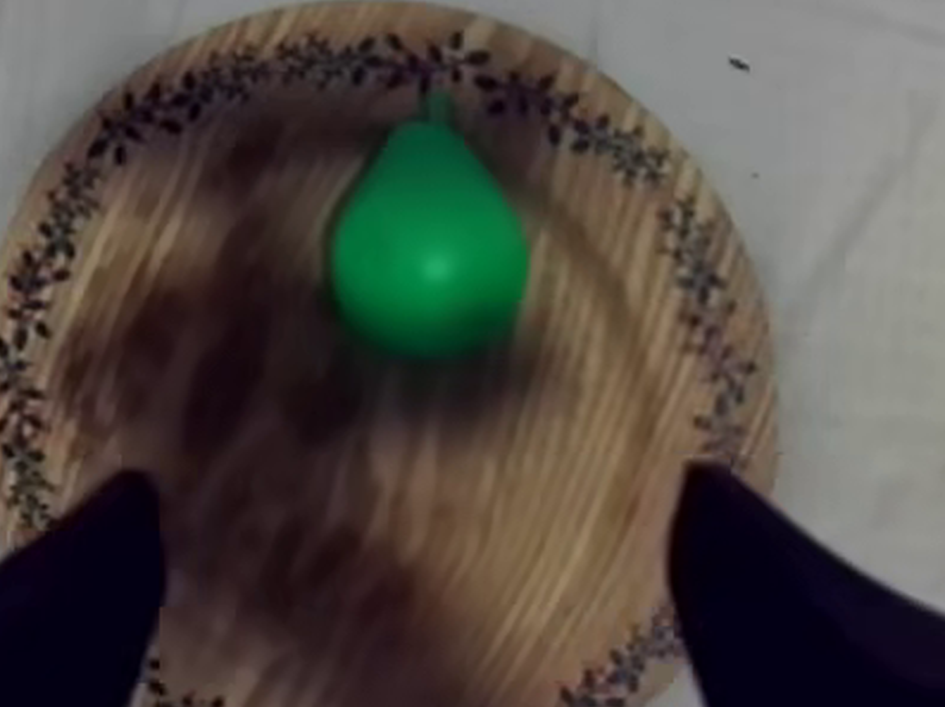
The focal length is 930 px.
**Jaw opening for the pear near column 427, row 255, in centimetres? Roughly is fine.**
6

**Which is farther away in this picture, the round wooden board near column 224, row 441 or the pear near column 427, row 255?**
round wooden board

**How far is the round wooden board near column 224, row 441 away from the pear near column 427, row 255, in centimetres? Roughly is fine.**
12

